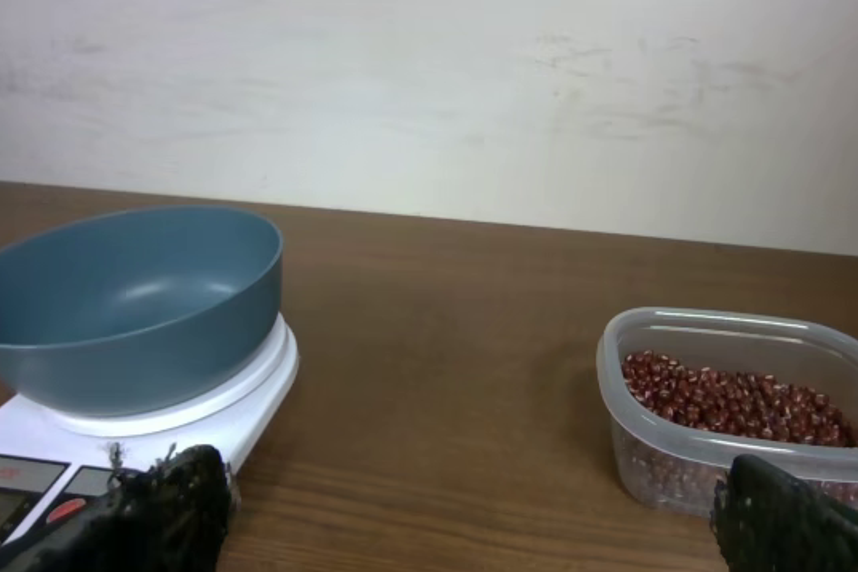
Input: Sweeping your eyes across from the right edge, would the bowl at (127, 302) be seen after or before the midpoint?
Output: After.
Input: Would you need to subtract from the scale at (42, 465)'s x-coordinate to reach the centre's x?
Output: No.
